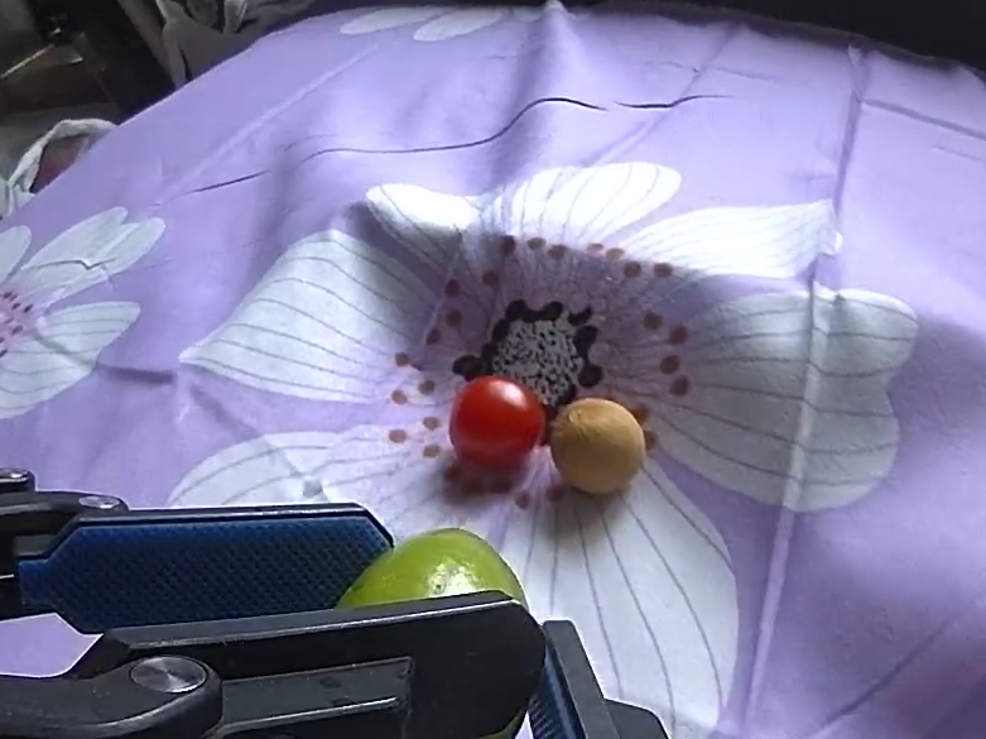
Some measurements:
Which fits the blank to make this false, farther from or closer to: 'the tan round fruit at pixel (596, 438) is ___ the camera than the lime at pixel (448, 558)'?
closer to
Which side of the tan round fruit at pixel (596, 438), right or left as the camera sees it, would you poke so that it slides closer to the lime at pixel (448, 558)?
right
If the tan round fruit at pixel (596, 438) and the lime at pixel (448, 558) traded places, would the tan round fruit at pixel (596, 438) end up to the left or right of the lime at pixel (448, 558)?
left
If the image is revealed gradually from the bottom up, which of the tan round fruit at pixel (596, 438) or the lime at pixel (448, 558) appears first?
the lime
